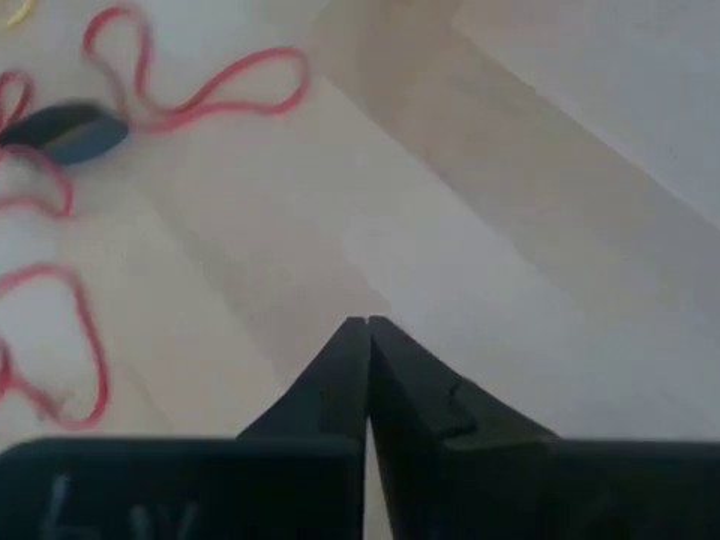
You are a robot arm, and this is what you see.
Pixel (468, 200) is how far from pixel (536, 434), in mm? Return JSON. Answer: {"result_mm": 127}
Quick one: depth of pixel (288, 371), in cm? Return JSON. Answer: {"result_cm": 17.8}
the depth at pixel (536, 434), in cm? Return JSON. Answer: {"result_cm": 6.2}
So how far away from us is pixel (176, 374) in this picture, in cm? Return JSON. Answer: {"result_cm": 18.5}
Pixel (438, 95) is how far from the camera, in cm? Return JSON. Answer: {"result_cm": 19.2}
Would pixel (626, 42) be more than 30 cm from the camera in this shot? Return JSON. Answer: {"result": false}
